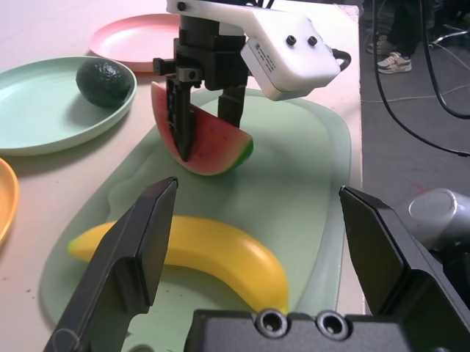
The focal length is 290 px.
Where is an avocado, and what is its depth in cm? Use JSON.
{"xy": [103, 81], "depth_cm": 32.4}
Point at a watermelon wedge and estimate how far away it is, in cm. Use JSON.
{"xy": [202, 135], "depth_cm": 25.6}
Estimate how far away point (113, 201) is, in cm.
26.4
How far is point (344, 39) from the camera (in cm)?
52.7
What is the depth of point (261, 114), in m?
0.357
